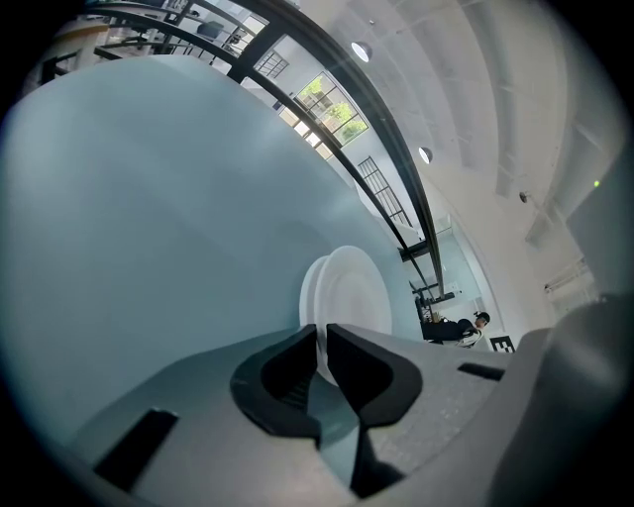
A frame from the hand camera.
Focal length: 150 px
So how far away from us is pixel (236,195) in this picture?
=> In camera coordinates, pixel (236,195) has a depth of 12.3 cm.
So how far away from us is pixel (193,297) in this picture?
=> In camera coordinates, pixel (193,297) has a depth of 7.3 cm.
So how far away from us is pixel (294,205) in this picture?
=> In camera coordinates, pixel (294,205) has a depth of 19.4 cm.
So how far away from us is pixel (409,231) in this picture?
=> In camera coordinates, pixel (409,231) has a depth of 307.5 cm.
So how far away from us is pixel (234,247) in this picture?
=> In camera coordinates, pixel (234,247) has a depth of 10.6 cm.
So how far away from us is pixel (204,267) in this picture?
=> In camera coordinates, pixel (204,267) has a depth of 8.5 cm.
